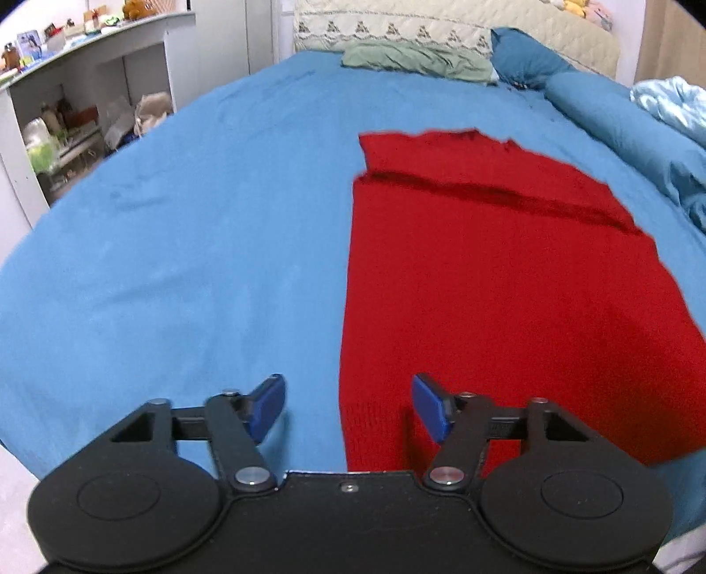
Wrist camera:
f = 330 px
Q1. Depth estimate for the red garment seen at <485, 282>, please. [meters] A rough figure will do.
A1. 0.26

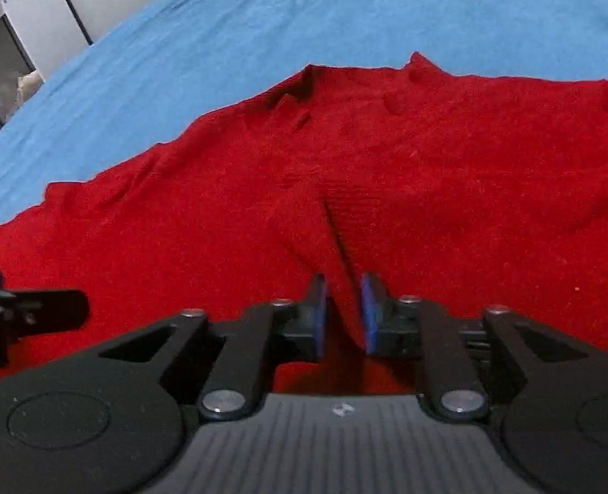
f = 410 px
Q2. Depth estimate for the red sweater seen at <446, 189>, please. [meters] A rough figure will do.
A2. 0.16

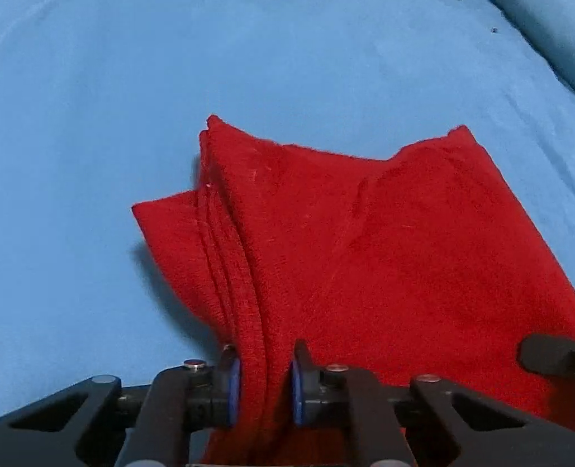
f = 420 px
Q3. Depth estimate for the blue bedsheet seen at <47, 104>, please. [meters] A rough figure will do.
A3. 0.24

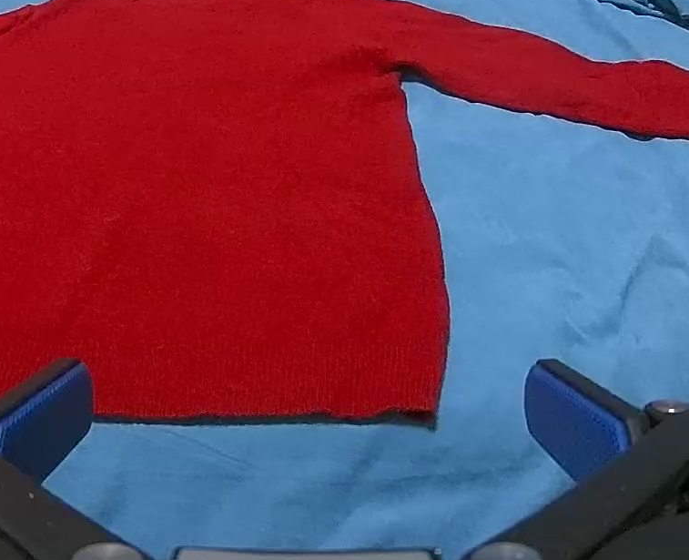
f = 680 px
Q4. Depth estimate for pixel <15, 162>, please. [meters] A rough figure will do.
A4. 0.47

